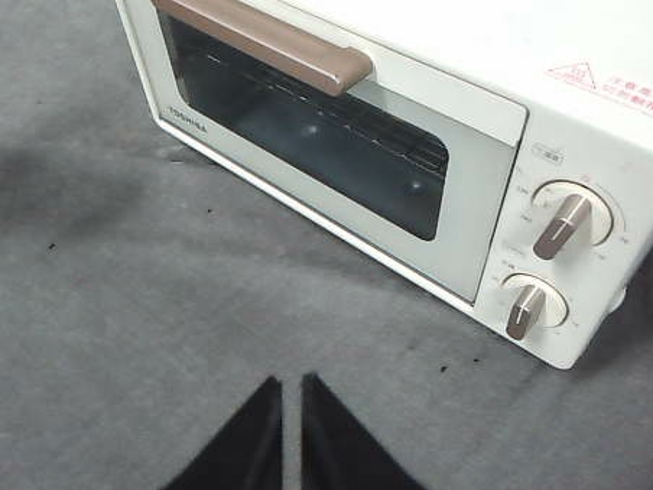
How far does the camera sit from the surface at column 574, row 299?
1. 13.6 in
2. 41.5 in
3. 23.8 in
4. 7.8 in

1

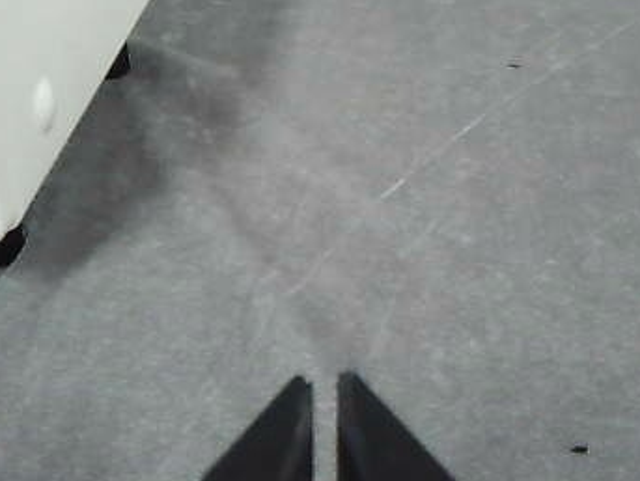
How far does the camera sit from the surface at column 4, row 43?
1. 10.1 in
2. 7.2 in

1

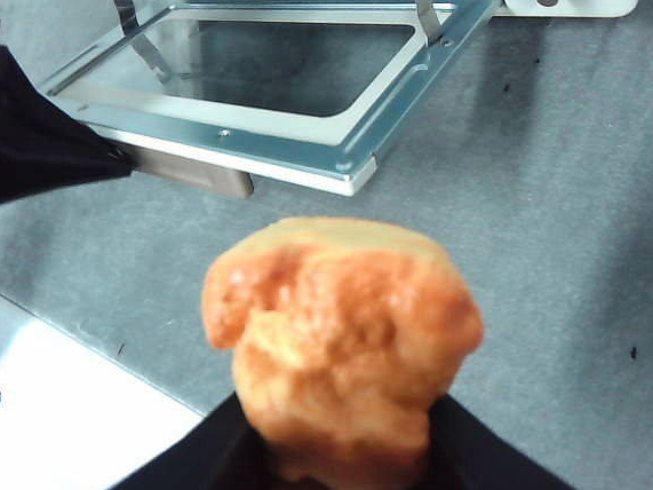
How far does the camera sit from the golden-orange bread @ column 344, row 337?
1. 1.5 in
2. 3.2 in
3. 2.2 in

2

